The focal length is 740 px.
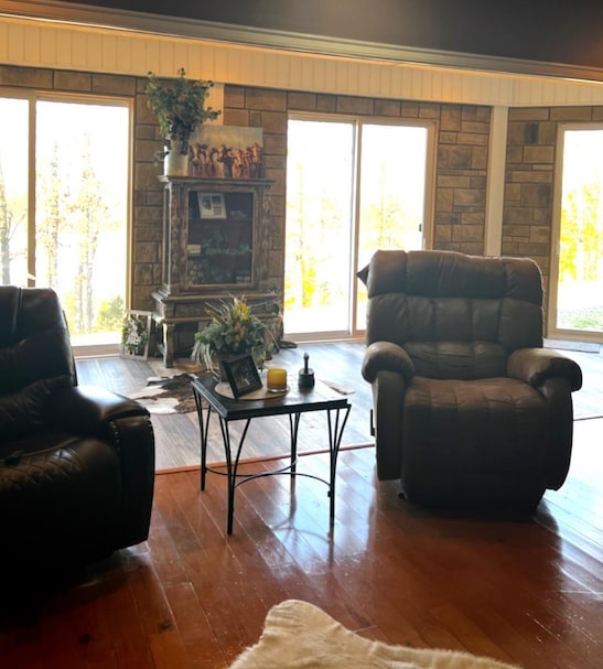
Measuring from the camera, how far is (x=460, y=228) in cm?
725

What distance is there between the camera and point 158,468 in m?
3.61

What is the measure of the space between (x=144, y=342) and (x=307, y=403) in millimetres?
3442

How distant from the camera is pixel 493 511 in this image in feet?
10.5

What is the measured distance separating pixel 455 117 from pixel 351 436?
13.6 feet

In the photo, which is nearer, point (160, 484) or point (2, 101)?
point (160, 484)

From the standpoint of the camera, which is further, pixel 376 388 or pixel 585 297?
pixel 585 297

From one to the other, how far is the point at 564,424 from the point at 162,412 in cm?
241

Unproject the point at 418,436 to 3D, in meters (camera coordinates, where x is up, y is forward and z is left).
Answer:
(-0.43, 3.11, -0.49)

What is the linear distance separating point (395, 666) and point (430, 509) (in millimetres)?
1192

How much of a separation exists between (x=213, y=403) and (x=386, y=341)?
111cm

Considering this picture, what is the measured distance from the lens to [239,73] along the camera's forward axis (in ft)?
20.3

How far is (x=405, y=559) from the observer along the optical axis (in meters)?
2.77

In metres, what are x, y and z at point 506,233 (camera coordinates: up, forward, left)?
(1.01, 7.32, -2.04)

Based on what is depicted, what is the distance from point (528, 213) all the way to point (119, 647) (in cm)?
614

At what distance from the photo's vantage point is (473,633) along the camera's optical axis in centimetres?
230

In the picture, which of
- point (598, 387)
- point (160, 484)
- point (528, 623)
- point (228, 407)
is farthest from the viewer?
point (598, 387)

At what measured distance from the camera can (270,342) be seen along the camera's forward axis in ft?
15.3

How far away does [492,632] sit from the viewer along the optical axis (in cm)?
230

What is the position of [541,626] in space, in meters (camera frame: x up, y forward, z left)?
(-0.92, 2.34, -0.76)

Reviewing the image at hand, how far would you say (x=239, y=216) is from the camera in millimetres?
6131

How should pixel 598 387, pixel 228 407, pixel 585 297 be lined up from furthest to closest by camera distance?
pixel 585 297 → pixel 598 387 → pixel 228 407

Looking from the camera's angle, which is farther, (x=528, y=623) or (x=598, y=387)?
(x=598, y=387)
